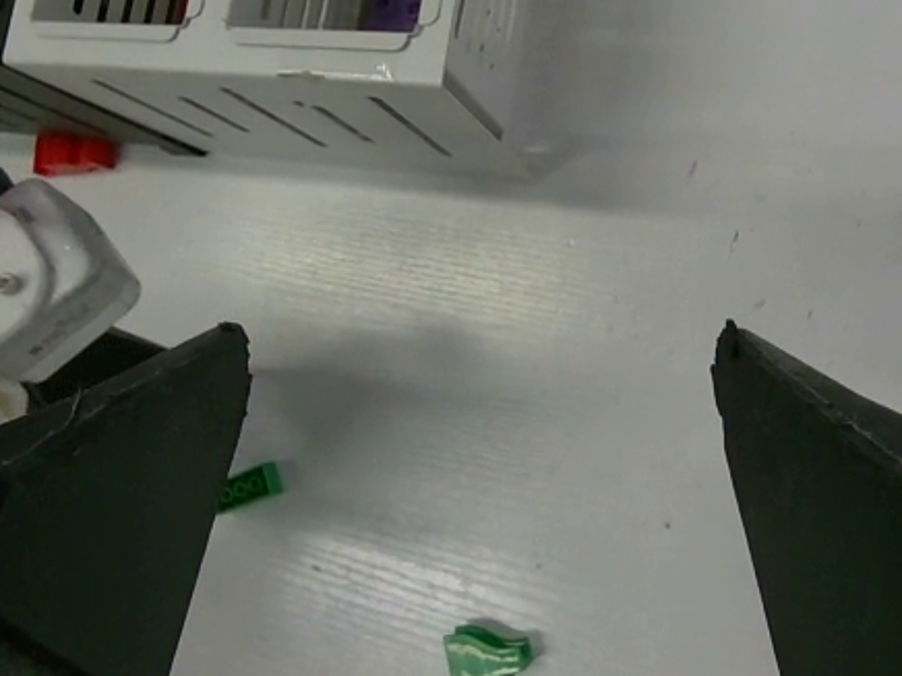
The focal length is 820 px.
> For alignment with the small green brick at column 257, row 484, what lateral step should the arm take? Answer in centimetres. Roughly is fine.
Just about 11 centimetres left.
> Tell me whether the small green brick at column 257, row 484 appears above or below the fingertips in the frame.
The small green brick at column 257, row 484 appears below the fingertips in the frame.
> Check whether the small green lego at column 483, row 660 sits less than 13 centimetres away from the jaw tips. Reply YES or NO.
NO
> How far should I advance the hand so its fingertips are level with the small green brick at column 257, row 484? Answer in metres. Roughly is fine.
0.08 metres forward.
